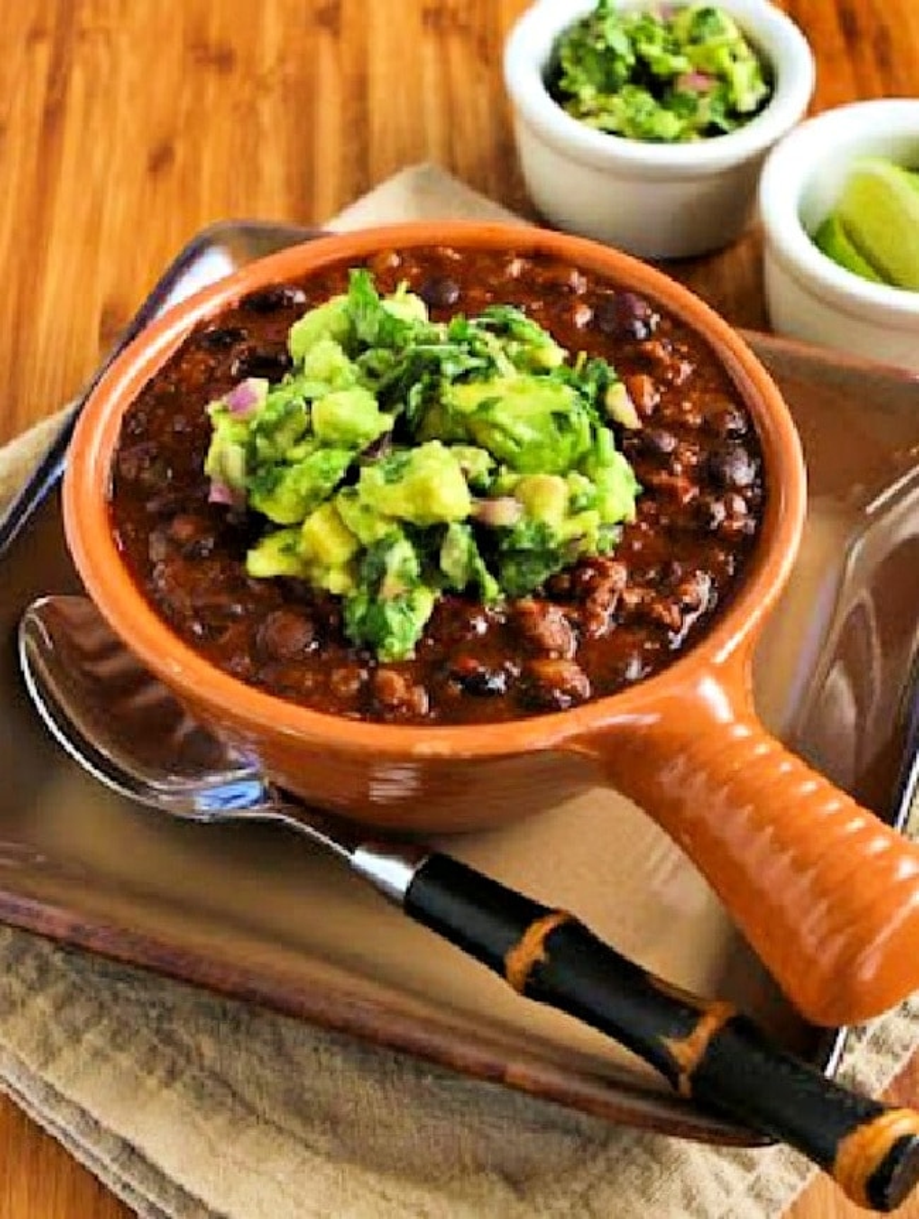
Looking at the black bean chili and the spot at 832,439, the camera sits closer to the black bean chili.
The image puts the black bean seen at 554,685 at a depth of 494 mm.
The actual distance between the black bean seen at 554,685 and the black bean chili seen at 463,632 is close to 19 mm.
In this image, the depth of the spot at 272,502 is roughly 509 mm.
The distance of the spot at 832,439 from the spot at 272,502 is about 142 mm.
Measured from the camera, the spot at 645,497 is 525 mm away.
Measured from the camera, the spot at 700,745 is 489 mm away.
